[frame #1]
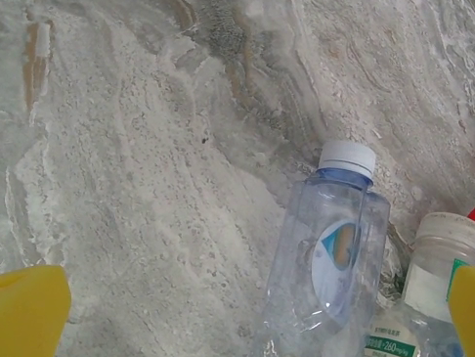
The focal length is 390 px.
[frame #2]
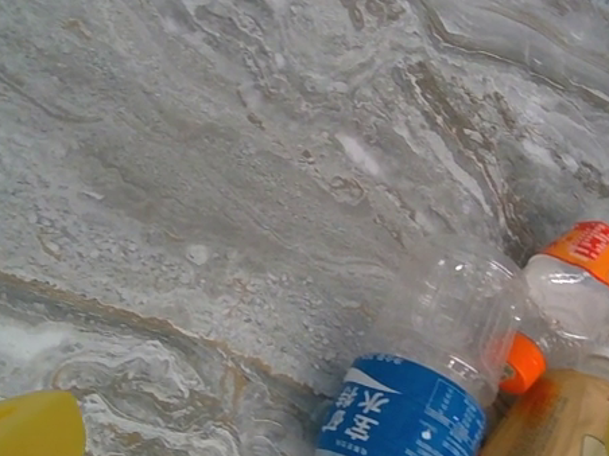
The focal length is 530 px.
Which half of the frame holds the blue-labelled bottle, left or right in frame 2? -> Right.
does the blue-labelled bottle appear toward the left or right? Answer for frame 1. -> Right.
